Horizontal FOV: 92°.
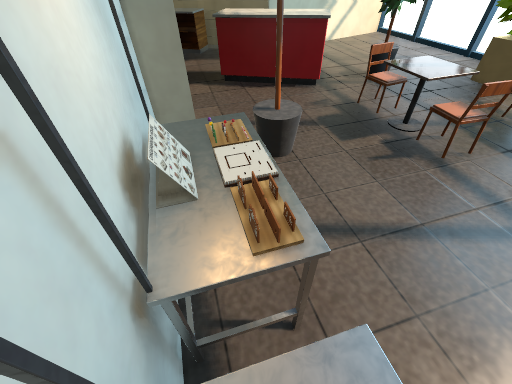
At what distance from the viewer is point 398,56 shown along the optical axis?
234.11 inches

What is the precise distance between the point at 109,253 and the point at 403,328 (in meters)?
1.676

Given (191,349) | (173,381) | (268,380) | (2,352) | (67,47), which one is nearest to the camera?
(2,352)

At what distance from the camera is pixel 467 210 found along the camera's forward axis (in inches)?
87.74

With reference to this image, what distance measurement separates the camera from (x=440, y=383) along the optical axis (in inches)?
51.83

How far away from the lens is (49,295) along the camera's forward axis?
0.460m

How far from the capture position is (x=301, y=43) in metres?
4.158

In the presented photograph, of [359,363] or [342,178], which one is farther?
[342,178]

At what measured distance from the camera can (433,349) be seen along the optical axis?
1433 mm

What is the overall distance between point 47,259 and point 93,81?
0.756 m

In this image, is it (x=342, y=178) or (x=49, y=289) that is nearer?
(x=49, y=289)

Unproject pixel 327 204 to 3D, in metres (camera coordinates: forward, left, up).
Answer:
(2.314, -0.665, -0.116)

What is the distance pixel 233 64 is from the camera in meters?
4.590

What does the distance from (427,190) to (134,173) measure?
8.456 feet

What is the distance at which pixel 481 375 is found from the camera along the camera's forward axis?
133.9 cm

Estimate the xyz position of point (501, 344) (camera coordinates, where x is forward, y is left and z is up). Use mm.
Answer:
(1446, -1427, -887)

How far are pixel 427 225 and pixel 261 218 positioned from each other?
5.866 ft

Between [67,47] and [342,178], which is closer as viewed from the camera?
[67,47]

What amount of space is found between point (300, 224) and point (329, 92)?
394.3 centimetres

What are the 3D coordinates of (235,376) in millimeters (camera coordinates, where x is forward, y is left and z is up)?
(715, 59, -530)

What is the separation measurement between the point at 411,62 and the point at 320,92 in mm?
1529

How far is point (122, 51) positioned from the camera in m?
1.619

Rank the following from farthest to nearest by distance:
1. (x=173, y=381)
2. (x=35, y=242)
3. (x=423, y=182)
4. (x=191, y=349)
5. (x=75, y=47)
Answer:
(x=423, y=182) > (x=191, y=349) > (x=173, y=381) > (x=75, y=47) > (x=35, y=242)
